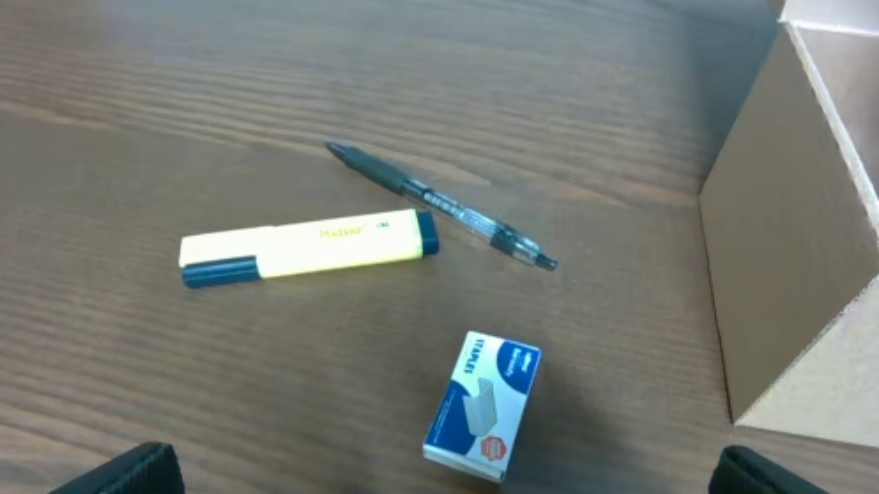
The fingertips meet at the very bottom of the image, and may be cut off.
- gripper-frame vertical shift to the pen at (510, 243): Down by 0.037 m.
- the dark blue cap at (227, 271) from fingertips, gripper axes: Left by 0.095 m, down by 0.040 m and forward by 0.160 m.
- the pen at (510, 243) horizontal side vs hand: Right.
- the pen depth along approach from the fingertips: 0.184 m.
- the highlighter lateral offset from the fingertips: Left by 0.078 m.
